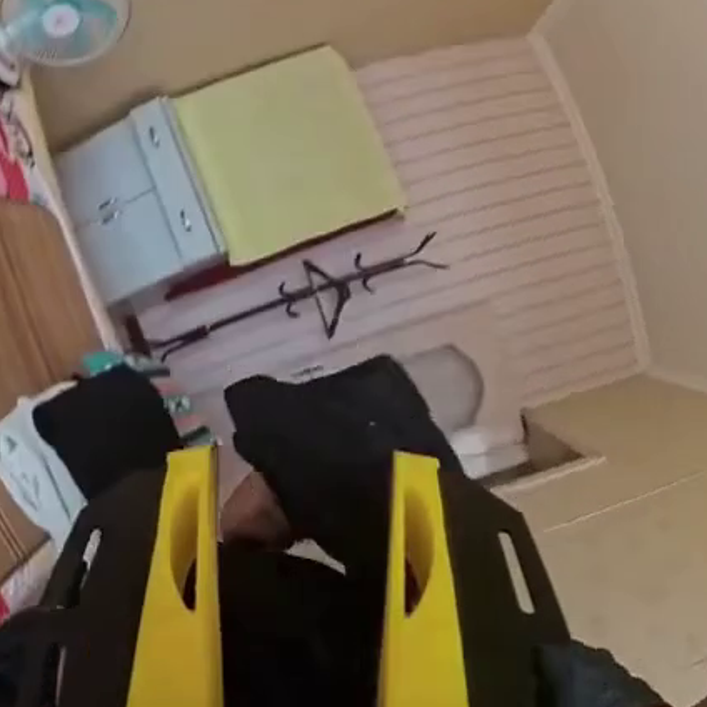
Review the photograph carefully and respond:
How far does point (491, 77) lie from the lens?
9.778 feet

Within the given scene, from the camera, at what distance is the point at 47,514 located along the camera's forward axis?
0.846 metres

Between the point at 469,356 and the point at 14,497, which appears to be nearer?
the point at 14,497

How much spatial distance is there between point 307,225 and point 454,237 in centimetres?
101.2

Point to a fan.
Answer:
[62, 15]

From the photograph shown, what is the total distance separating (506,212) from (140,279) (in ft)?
7.890

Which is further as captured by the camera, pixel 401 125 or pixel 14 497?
pixel 401 125

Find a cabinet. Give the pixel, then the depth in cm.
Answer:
(137,204), 251.3 cm

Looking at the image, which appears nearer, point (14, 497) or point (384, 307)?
point (14, 497)

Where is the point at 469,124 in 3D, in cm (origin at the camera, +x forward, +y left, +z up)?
(302.6, -79.5, 158.8)

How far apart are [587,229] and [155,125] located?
114.31 inches

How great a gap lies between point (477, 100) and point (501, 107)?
0.168m

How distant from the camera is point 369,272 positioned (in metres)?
3.173

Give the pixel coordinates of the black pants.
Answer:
[300, 646]

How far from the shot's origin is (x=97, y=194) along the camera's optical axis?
8.100 ft

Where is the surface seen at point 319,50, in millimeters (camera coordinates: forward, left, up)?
(2625, 170, 1889)

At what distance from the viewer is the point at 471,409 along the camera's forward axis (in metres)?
3.398

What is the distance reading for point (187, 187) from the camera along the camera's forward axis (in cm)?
254.2

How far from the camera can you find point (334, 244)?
3109mm

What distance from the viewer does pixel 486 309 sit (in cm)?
327.2
